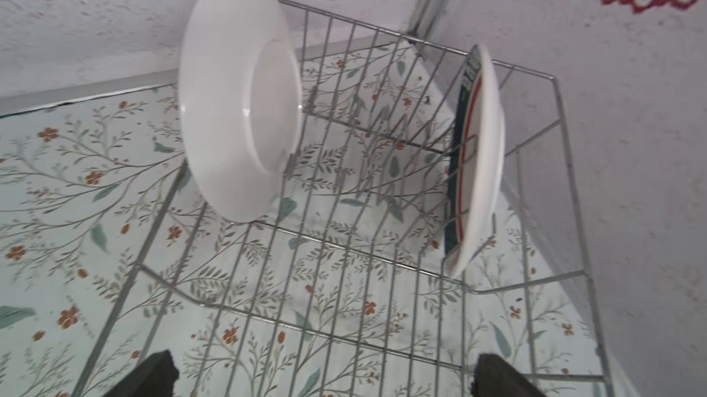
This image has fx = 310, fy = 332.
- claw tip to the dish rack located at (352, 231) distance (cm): 26.3
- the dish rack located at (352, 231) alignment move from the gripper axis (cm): 3.3 right / 10.7 down
